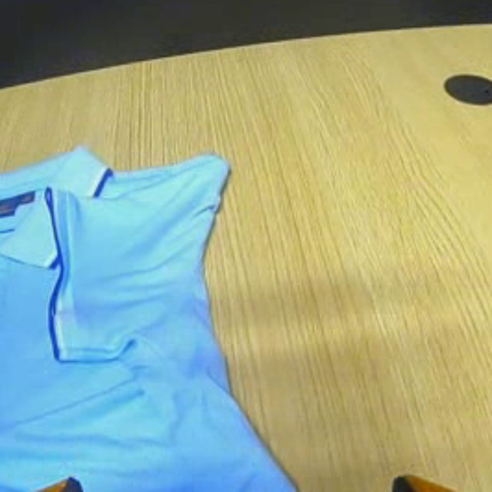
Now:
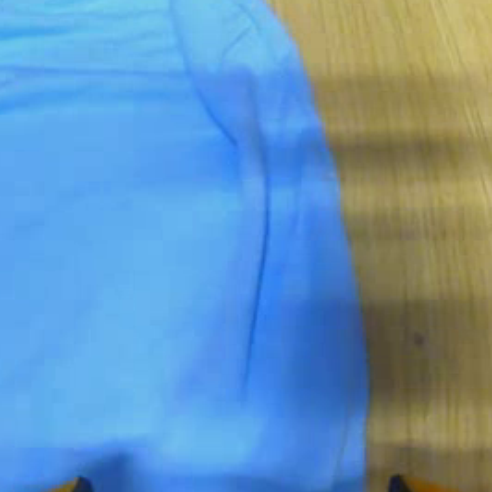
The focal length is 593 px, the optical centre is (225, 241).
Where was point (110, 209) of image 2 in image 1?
out of view
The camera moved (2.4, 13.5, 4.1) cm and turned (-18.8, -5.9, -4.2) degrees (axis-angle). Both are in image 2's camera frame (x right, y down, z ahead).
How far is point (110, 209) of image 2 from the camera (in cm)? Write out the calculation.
In image 1: out of view, so can't triangulate
Estimated depth ≈ 20.2 cm
